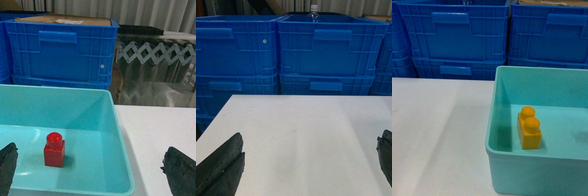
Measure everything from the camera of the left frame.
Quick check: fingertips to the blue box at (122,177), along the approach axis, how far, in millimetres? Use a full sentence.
Ignoring sideways offset, the blue box at (122,177) is ahead of the fingertips along the gripper's axis by 54 mm.

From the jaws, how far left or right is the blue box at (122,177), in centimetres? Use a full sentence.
The side offset from the fingertips to the blue box at (122,177) works out to 4.2 cm right.

